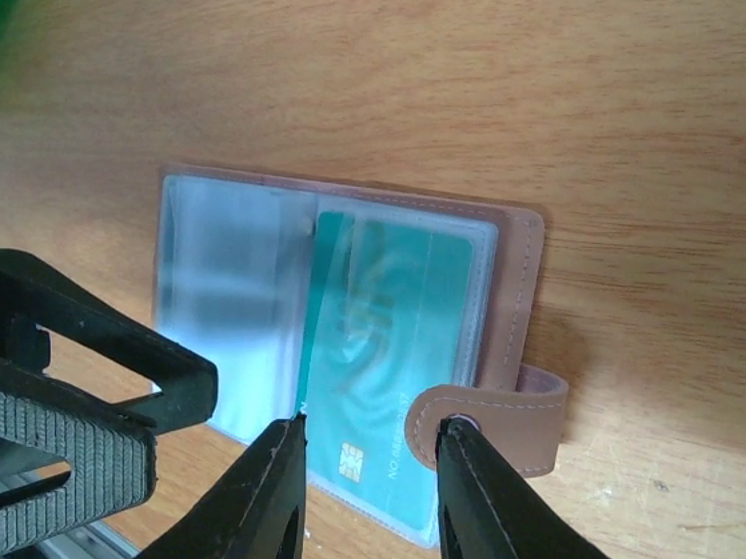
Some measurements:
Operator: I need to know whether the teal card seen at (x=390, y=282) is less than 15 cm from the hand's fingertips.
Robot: yes
